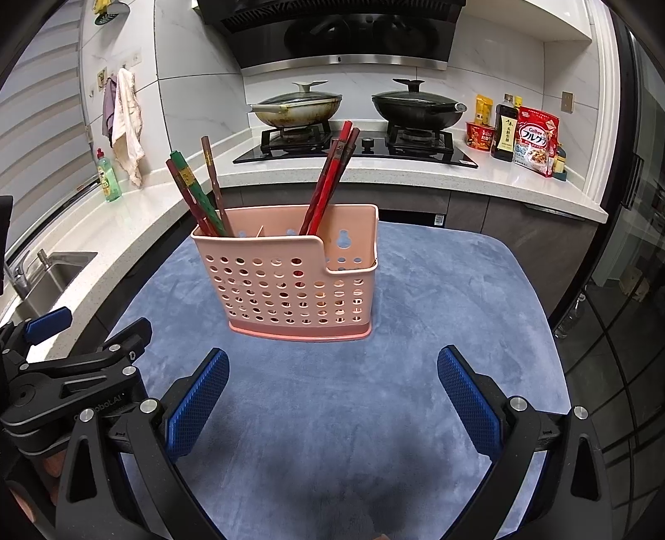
(1) I want the one farther from the camera, the spot at pixel 457,337 or the spot at pixel 375,143.
Solution: The more distant is the spot at pixel 375,143.
(2) i need the depth for the spot at pixel 493,301
Solution: 33.6 cm or so.
(3) Tell me the distance from the camera to the spot at pixel 219,423.
Solution: Approximately 22.1 cm.
